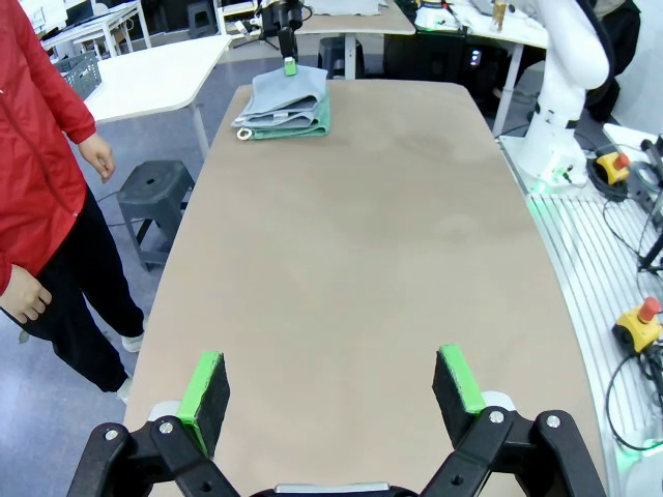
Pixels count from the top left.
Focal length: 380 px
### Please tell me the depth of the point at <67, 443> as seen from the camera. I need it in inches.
The distance between the lens and the point at <67, 443> is 43.9 inches.

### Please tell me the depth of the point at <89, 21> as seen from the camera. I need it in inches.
The distance between the lens and the point at <89, 21> is 109.6 inches.

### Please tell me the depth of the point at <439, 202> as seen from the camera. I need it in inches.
The distance between the lens and the point at <439, 202> is 24.0 inches.

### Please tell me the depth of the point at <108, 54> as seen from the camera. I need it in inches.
The distance between the lens and the point at <108, 54> is 120.1 inches.

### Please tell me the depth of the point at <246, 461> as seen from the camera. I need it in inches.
The distance between the lens and the point at <246, 461> is 14.3 inches.

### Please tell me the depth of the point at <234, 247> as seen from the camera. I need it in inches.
The distance between the lens and the point at <234, 247> is 21.9 inches.

